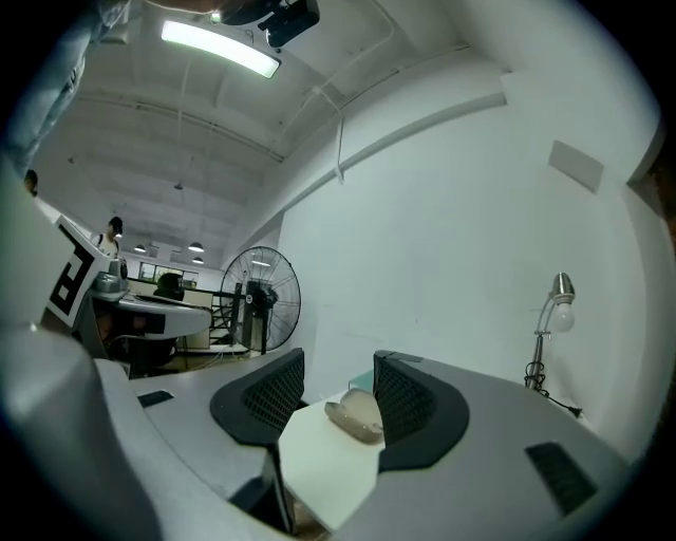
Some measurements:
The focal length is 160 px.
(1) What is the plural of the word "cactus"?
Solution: Cacti or cactuses
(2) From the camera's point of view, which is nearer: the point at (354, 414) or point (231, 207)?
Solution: the point at (354, 414)
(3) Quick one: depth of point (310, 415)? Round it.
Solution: 34 cm
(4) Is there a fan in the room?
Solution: Yes, there is a large round fan on the left.
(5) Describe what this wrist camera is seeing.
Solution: A wide fisheye view shows two black gripper fingers in front of a small pale, rounded object on a light surface. Behind them are a plain white wall, a lamp with a bare bulb on the right and a large round fan on the left. Further back on the left there are desks and people in a room with hanging lamps.
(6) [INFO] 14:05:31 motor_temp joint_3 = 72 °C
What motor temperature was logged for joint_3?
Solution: The logged motor temperature for joint_3 was 72 °C.
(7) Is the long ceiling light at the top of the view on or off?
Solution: It is on.
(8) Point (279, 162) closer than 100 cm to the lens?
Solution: no
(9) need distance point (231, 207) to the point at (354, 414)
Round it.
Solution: 524 cm
